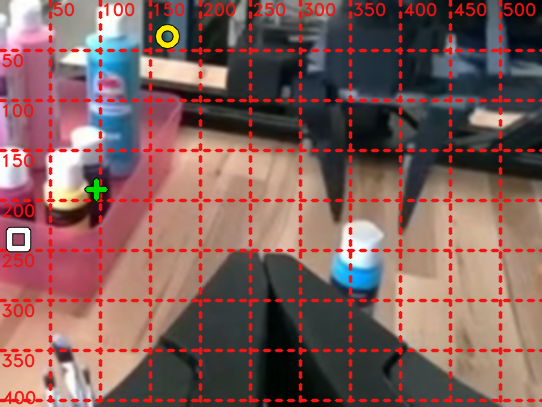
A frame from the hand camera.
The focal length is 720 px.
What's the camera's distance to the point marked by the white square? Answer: 520 mm.
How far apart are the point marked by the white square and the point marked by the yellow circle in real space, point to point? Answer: 1718 mm.
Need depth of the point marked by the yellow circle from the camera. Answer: 2147 mm.
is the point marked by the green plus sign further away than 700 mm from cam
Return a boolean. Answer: False
